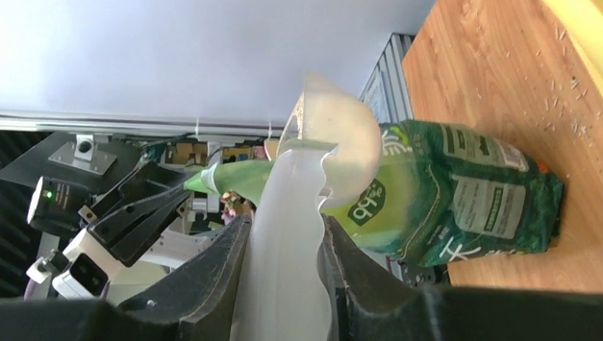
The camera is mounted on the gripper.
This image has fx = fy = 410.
1. Seen from the camera, which is farther off, pixel column 140, row 29 or pixel column 236, row 106?
pixel column 236, row 106
2. How much is the distance from pixel column 140, row 29 to pixel column 250, row 256?
651 mm
3. Which has the larger depth value, pixel column 444, row 210 or pixel column 506, row 26?
pixel column 506, row 26
4. From this vantage point, how far off is pixel column 572, row 47?
343 mm
5. What depth does the camera see pixel column 530, row 114 at?
386 mm
6. Distance, pixel column 444, row 210 to pixel column 236, row 106?
611 mm
